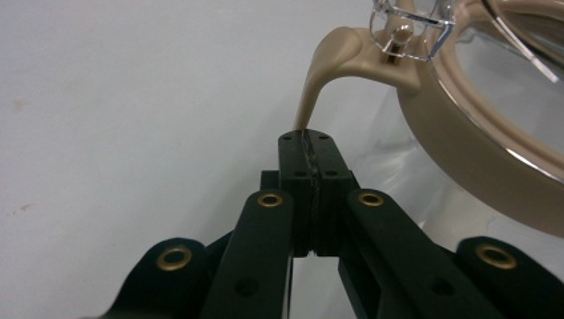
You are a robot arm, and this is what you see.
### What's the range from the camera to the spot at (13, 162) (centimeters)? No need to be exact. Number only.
15

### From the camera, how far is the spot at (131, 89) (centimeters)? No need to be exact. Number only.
18

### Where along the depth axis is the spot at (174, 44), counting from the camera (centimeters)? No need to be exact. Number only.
21

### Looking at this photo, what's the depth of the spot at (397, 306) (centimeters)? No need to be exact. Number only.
5

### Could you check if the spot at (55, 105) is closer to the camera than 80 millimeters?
no

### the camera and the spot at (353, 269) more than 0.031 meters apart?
yes

